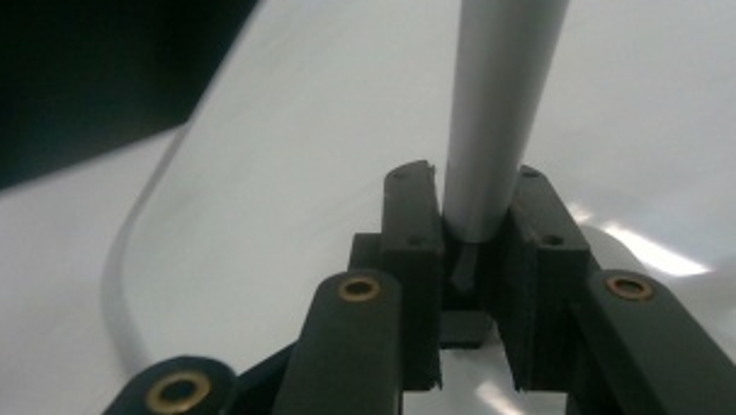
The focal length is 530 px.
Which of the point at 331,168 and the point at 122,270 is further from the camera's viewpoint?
the point at 122,270

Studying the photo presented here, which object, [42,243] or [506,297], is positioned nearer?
[506,297]

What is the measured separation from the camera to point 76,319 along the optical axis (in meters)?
0.280

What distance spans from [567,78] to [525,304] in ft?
0.230

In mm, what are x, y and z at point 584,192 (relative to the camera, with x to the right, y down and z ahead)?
(47, -3, 111)

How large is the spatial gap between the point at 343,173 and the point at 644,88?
3.55 inches

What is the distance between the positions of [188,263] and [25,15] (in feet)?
0.758

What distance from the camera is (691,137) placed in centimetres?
9.9

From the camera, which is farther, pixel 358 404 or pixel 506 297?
pixel 506 297

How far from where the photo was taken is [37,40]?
343mm

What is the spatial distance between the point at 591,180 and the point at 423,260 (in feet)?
0.179

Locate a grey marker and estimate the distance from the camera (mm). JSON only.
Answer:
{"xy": [504, 69], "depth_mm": 60}

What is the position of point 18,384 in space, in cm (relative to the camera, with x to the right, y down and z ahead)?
(-15.4, 7.8, 25.2)

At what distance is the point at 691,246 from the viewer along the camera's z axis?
9.3 cm

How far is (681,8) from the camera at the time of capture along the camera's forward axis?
10.8cm

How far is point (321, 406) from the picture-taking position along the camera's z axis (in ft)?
0.174

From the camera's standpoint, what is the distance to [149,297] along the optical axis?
22.0 centimetres

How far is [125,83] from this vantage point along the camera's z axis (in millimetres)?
381
